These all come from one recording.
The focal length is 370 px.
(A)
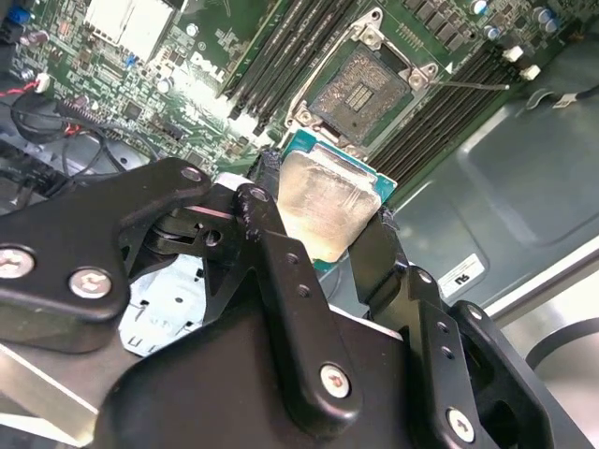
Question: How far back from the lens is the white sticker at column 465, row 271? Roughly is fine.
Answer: The white sticker at column 465, row 271 sits about 23 cm away.

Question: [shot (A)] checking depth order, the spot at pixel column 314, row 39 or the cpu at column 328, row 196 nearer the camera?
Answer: The cpu at column 328, row 196.

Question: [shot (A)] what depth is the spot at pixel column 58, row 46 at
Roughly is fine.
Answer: Estimated at 26 cm.

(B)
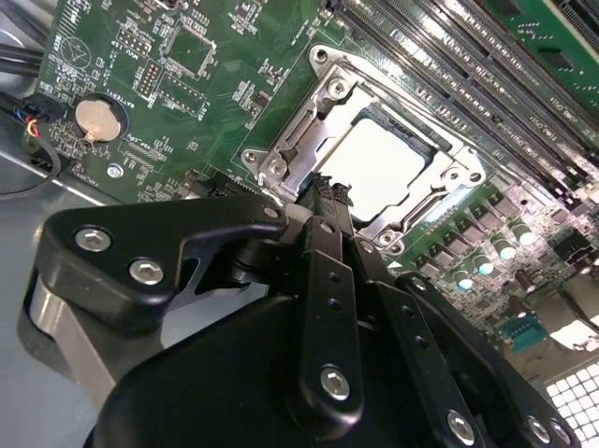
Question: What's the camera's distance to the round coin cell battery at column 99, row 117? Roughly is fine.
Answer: 16 cm.

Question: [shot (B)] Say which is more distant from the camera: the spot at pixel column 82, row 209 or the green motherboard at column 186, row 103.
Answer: The more distant is the green motherboard at column 186, row 103.

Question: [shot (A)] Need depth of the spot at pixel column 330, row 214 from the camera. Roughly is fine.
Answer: Approximately 15 cm.

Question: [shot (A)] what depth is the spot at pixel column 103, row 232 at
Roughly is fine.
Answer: Approximately 7 cm.

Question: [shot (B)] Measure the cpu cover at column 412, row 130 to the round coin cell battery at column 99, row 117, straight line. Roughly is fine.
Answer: Best guess: 14 cm.

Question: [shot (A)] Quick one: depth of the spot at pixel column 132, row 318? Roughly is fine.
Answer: Looks like 30 cm.

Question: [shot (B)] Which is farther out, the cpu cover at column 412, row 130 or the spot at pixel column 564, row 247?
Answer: The spot at pixel column 564, row 247 is more distant.

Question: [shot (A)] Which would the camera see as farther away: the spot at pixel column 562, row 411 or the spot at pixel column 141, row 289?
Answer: The more distant is the spot at pixel column 141, row 289.

